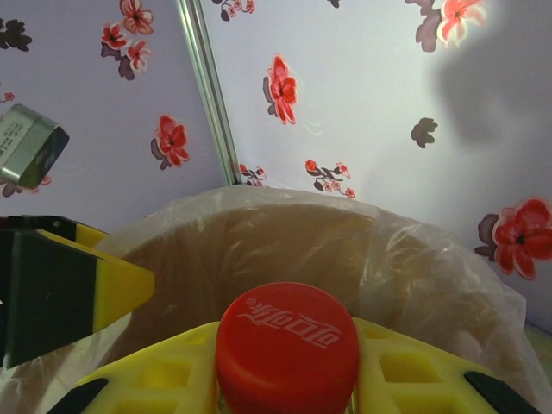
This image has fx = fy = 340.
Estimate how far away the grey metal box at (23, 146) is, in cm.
19.2
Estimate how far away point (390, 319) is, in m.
0.20
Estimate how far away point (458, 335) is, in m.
0.16
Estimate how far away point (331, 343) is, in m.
0.07
